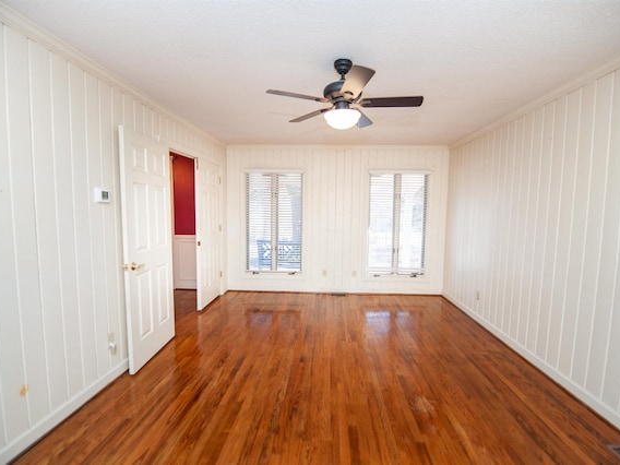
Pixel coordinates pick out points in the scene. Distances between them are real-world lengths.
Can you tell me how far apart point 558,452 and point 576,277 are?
4.27 feet

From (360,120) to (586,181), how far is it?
187 cm

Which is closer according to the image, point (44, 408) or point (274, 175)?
point (44, 408)

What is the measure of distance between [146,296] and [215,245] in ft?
5.84

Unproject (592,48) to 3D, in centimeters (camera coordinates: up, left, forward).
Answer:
(123, -188, 174)

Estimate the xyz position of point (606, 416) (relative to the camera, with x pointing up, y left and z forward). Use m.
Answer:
(-1.32, -2.13, 1.87)

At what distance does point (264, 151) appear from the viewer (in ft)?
15.3

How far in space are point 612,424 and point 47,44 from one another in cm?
457

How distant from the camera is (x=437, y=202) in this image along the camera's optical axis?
15.1ft

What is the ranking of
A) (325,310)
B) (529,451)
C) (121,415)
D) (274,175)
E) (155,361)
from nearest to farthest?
(529,451)
(121,415)
(155,361)
(325,310)
(274,175)

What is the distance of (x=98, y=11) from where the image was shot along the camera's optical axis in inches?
60.4

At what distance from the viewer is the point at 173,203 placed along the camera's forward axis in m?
4.85

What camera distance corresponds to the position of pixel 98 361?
2205 mm

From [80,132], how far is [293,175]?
9.88 ft

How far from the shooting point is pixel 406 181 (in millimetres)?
4591

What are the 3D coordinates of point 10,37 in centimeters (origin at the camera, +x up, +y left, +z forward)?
(111, 171, 158)

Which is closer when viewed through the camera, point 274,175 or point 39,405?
point 39,405

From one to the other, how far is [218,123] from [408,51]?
8.21 ft

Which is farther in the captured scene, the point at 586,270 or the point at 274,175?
the point at 274,175

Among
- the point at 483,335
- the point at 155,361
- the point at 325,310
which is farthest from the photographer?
the point at 325,310

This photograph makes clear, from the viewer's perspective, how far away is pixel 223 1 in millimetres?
1430

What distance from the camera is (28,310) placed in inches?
66.5

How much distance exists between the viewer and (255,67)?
6.82 ft
